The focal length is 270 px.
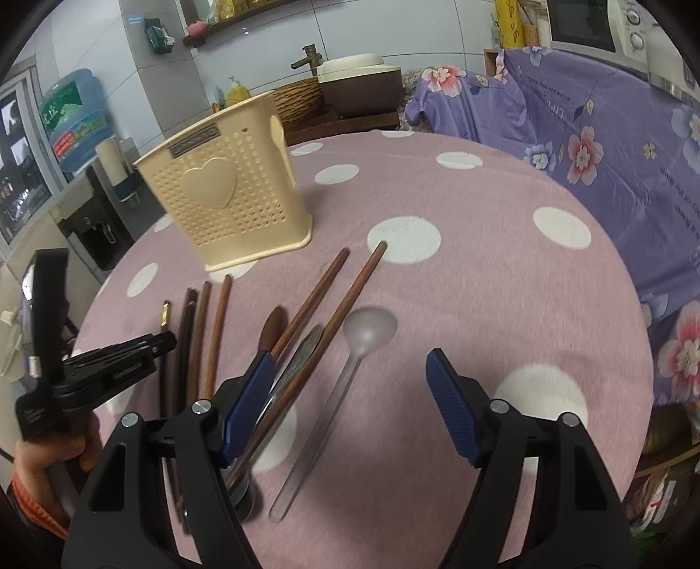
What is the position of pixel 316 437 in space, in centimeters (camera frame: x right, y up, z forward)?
(-1.9, -9.2, 14.1)

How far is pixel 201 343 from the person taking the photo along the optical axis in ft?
0.693

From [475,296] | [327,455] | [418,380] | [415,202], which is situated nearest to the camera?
[327,455]

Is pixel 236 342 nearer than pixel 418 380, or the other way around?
pixel 418 380

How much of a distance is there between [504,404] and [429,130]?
0.754m

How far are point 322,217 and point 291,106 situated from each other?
0.606m

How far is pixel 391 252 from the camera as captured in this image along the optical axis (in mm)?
237

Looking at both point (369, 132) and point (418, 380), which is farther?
point (369, 132)

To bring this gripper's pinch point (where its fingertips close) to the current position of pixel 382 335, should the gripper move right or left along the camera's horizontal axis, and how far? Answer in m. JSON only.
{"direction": "right", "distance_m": 0.022}

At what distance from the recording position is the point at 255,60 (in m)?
0.813

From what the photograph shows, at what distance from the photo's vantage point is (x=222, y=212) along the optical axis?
236mm

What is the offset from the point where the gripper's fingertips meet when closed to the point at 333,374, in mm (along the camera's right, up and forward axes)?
(-12, -23, 40)

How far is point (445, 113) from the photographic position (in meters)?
0.579

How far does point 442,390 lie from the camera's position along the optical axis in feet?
0.301

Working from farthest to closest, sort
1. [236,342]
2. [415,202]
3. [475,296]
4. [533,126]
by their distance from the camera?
[533,126] > [415,202] > [236,342] > [475,296]

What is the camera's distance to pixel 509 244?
212mm

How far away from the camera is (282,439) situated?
143 mm

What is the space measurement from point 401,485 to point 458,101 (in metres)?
0.784

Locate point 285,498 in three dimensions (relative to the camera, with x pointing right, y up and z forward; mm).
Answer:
(-37, -125, 116)

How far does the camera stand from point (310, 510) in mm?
109

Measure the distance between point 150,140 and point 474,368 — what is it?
114.9 centimetres

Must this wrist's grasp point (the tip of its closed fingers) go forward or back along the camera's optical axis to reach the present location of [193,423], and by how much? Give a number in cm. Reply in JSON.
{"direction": "back", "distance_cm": 6.6}

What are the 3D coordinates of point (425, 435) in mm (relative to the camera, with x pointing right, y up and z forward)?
(43, -85, 129)

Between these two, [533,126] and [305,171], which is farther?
[533,126]

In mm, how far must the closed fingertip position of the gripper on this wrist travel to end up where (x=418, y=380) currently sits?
53

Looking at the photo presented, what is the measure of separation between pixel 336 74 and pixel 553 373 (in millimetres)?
748

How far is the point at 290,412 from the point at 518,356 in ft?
0.496
